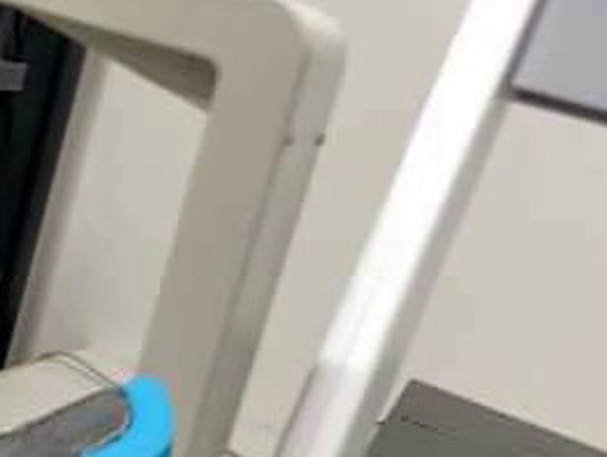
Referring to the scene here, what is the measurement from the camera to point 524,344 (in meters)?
0.948

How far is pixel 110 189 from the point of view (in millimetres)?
1067

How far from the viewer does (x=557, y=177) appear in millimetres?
930

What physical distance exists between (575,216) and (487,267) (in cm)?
8.3

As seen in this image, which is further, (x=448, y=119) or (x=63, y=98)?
(x=63, y=98)

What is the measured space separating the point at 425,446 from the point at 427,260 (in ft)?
1.260

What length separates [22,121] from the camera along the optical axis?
1.083 metres

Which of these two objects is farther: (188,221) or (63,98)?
(63,98)

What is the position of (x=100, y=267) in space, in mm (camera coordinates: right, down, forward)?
(-210, 41, 1075)

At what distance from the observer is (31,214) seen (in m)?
1.097

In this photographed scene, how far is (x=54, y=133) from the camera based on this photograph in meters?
1.080

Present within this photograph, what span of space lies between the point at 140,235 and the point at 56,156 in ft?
0.413

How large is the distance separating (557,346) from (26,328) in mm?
541

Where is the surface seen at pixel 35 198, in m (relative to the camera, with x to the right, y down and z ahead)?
(-0.285, -0.033, 1.095)

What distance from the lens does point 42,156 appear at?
1.089 metres

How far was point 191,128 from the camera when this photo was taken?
103.5 cm

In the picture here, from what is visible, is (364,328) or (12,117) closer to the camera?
(364,328)

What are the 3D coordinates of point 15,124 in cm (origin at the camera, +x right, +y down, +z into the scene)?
(-30.4, -11.2, 108.4)

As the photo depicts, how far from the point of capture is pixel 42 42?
1.067 meters

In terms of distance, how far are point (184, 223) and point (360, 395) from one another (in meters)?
0.095

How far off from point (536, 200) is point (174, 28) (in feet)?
2.272
